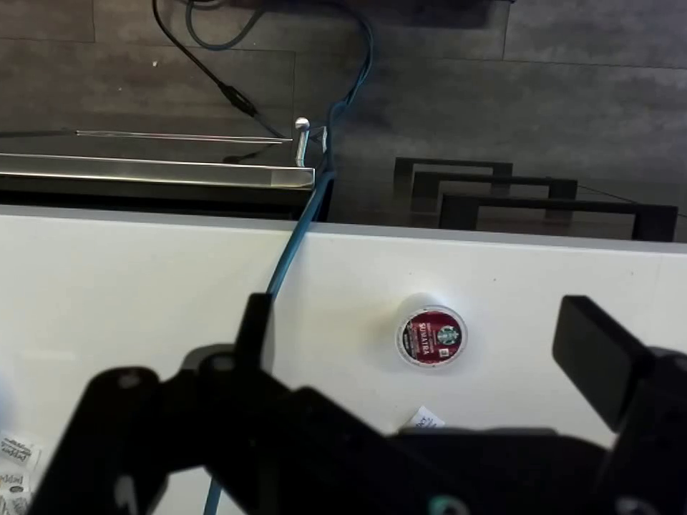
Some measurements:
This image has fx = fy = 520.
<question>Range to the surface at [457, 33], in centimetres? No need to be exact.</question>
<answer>125 centimetres.</answer>
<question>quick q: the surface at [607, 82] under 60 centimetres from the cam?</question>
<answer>No</answer>
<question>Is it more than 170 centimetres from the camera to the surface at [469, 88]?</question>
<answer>No</answer>
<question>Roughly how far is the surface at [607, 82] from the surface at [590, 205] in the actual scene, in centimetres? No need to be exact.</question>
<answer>It's about 91 centimetres.</answer>
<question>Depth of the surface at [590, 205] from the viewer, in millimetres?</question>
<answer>534 millimetres.</answer>
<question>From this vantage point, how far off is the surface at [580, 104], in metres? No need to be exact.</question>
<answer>1.29 metres.</answer>
